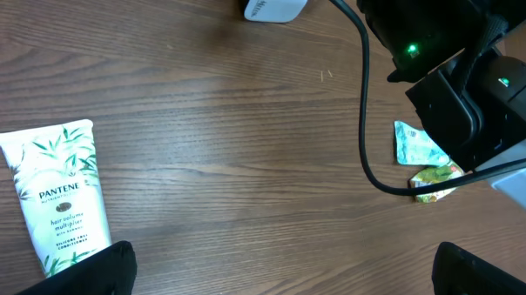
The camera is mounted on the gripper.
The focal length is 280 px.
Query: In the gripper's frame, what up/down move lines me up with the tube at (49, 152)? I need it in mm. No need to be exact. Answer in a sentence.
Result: The gripper should go 41 mm down.
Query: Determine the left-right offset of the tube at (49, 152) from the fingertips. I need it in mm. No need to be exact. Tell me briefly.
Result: About 220 mm left, I think.
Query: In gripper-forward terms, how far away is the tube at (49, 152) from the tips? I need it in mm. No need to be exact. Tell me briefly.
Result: Roughly 171 mm ahead of the tips.
